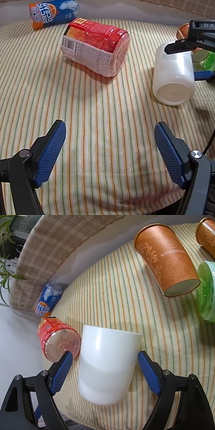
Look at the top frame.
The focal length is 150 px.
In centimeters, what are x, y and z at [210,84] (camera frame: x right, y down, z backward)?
(23.6, -4.4, -29.3)

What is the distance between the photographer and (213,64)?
275 mm

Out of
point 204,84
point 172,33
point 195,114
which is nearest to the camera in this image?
point 195,114

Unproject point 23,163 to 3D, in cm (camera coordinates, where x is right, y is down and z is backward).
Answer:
(-4.3, 3.0, -6.7)

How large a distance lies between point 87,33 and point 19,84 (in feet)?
0.47

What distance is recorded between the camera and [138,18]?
0.40 meters

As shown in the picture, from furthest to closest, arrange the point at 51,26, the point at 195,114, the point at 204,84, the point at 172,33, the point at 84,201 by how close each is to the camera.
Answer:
1. the point at 172,33
2. the point at 51,26
3. the point at 204,84
4. the point at 195,114
5. the point at 84,201

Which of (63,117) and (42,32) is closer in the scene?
(63,117)

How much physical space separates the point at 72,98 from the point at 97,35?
0.10m

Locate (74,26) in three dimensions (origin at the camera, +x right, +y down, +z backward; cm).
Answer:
(-5.3, -12.7, -21.4)

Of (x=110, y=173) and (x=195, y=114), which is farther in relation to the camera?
(x=195, y=114)

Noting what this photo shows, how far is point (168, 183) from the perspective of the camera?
0.606 feet

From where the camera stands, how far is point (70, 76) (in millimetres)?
254

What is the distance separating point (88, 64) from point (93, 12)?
23.7 centimetres

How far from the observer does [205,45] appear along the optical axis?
0.15m

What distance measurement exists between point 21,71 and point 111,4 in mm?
295

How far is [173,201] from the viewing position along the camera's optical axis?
0.19 metres

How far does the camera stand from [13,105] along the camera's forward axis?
21.2 centimetres

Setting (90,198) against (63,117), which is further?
(63,117)

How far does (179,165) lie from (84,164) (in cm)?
14.2

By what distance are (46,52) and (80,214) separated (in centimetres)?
28.8

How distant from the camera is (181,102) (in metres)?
0.23

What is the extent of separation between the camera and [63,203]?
0.16m
